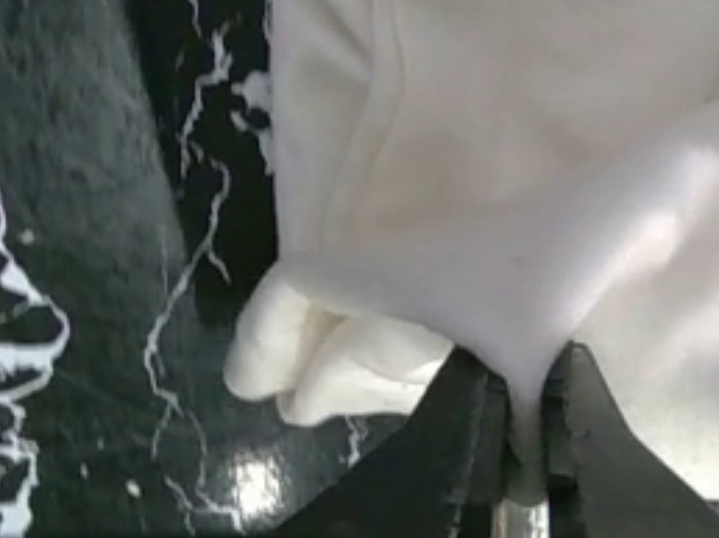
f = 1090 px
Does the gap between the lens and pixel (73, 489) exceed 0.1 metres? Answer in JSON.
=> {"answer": true}
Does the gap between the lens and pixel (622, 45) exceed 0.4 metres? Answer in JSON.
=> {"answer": false}
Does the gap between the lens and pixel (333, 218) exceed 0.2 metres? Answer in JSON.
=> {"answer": true}
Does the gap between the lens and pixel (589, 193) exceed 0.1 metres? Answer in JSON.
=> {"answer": true}
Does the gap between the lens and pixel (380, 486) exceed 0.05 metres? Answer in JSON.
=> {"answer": true}
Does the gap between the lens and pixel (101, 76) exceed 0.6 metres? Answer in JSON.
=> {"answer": false}
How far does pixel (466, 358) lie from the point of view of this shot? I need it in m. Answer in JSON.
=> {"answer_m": 0.130}
